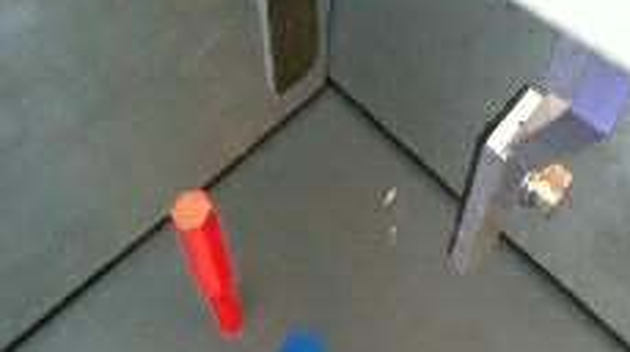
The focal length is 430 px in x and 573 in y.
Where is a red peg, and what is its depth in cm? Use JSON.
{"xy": [193, 215], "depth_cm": 24.1}
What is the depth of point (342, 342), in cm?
31.6
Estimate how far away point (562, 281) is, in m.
0.328
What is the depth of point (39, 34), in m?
0.307
